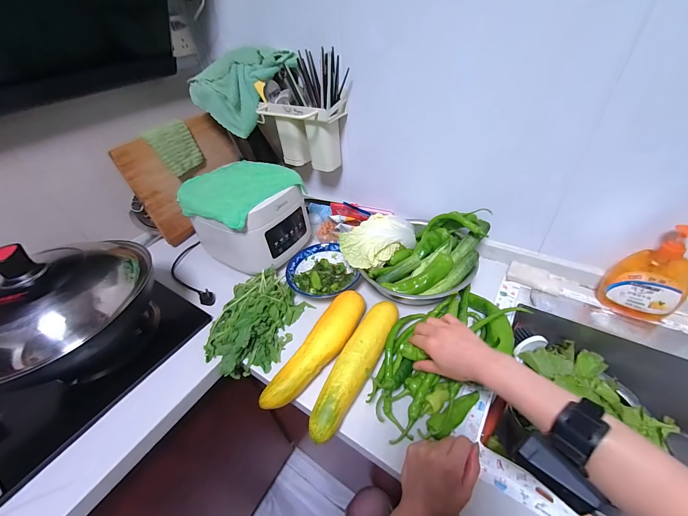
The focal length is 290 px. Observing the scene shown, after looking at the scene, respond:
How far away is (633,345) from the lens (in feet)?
1.806

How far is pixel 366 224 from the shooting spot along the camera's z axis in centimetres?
62.7

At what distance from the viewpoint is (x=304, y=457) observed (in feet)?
3.529

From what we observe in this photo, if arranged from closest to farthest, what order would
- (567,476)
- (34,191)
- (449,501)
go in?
(567,476) < (449,501) < (34,191)

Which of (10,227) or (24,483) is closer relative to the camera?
(24,483)

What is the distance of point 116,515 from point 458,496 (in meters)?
0.569

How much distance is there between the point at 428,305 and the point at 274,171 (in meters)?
0.472

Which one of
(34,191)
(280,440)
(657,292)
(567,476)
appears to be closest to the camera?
(567,476)

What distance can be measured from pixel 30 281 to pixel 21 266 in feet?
0.096

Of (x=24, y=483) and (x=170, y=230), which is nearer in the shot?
(x=24, y=483)

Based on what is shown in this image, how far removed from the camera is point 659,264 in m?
0.508

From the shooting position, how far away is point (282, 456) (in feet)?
3.343

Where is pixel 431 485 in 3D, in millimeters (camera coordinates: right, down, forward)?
(107, 279, 356)

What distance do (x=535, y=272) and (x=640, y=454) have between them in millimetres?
434

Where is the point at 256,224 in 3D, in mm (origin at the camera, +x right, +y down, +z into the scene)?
(-187, -72, 619)

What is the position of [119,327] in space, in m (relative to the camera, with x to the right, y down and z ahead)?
(-0.374, 0.117, 0.484)

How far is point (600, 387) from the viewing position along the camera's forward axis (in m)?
0.496

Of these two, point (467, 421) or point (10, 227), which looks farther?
point (10, 227)

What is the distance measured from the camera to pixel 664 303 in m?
0.515

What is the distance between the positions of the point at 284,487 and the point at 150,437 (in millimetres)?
733

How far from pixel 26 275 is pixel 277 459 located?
2.973 ft

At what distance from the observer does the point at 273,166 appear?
0.733 metres

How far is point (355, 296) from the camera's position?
589 millimetres
